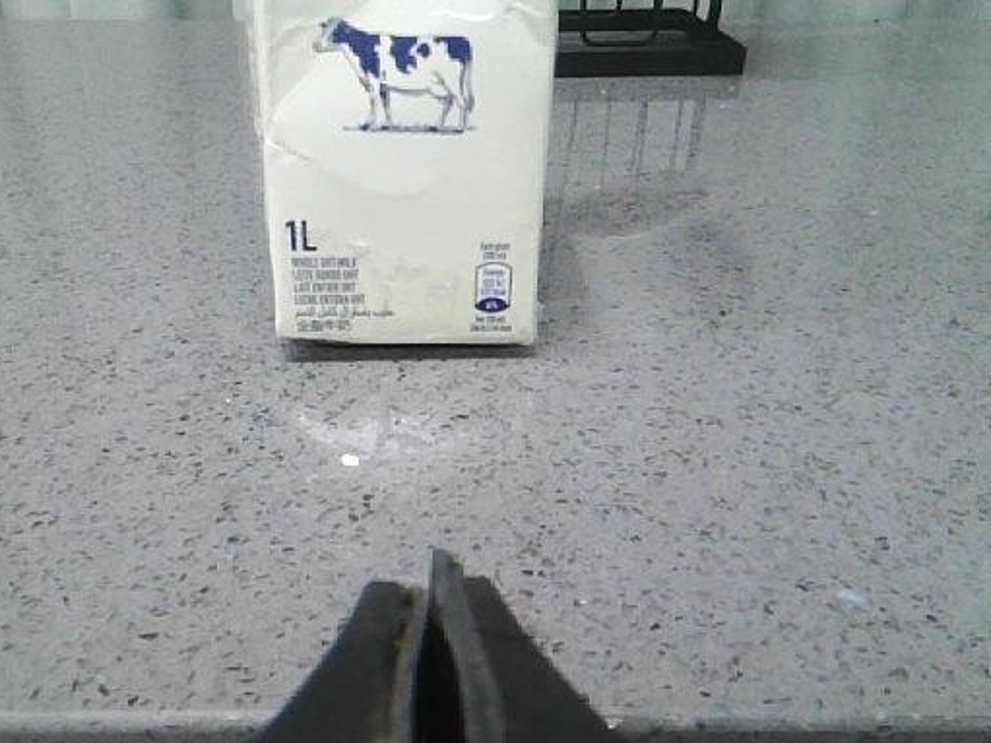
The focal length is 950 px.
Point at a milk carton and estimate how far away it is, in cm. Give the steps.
Location: (404, 107)
Edges: (264, 171), (543, 171)
Size in pixels = 543 − 264 = 279 px
Physical size ≈ 7.2 cm
Depth = focal length × physical size / size in pixels = 950 × 7.2 / 279 = 24.5 cm
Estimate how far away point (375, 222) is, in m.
0.253
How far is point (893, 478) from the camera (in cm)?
22.7
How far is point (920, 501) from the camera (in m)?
0.220
